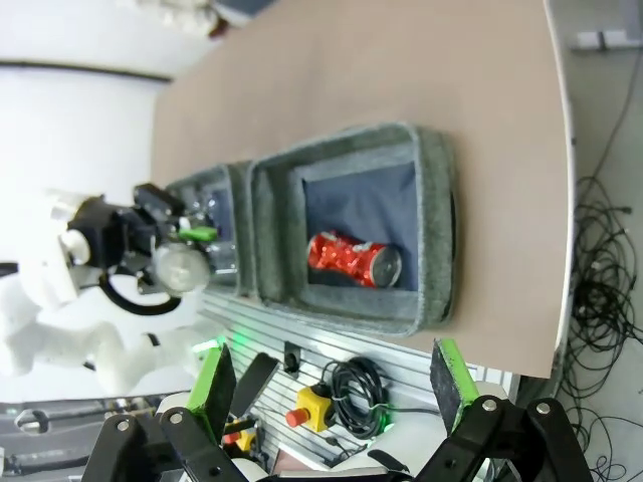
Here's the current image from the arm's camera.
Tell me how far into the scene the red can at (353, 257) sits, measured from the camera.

43.8 centimetres

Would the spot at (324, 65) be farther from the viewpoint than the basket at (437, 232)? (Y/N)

Y

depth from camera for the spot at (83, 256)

36.1 centimetres

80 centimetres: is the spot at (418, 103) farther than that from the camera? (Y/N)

N

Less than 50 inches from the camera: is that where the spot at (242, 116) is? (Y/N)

Y

